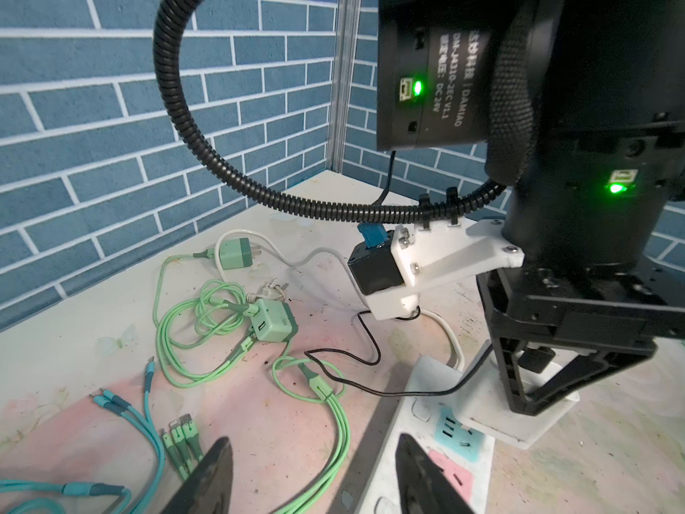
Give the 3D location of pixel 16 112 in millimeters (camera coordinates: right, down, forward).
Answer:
(-338, -141, 275)

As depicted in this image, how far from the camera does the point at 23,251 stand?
31.1 centimetres

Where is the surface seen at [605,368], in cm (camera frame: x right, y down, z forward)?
(13.0, 5.2, 15.5)

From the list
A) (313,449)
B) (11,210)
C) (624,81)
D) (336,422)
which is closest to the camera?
(624,81)

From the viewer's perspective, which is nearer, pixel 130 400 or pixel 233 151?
pixel 130 400

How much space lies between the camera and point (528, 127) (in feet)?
0.393

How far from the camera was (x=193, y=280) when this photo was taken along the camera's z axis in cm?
39.3

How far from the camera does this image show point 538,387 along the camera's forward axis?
7.39 inches

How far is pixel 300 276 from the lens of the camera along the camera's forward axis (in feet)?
1.405

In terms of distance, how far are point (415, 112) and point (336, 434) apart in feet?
0.828

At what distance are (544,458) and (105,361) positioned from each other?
1.478 ft

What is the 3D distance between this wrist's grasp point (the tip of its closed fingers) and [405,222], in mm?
128

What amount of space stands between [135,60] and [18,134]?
0.502ft

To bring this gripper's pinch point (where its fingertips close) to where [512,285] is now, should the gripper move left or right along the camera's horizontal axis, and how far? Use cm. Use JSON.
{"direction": "right", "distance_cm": 8.8}

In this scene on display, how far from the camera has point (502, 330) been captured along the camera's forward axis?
0.155m

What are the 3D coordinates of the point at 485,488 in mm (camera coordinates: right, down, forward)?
(107, 164, 218)

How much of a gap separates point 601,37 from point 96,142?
462 millimetres

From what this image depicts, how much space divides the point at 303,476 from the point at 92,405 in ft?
0.704

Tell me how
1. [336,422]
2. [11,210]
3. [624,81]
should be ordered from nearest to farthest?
[624,81], [336,422], [11,210]

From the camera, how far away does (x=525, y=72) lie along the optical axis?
115 millimetres

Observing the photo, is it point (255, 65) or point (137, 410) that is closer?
point (137, 410)

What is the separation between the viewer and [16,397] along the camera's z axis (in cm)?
24.0

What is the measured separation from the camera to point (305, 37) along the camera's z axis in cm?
58.5

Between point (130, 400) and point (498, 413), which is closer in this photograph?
point (498, 413)

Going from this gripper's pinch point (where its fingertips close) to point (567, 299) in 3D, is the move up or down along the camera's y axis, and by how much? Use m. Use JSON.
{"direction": "up", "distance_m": 0.041}

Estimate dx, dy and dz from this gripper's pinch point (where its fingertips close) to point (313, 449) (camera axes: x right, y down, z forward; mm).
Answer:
(-16, 104, 158)

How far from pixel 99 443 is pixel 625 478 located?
1.547 ft
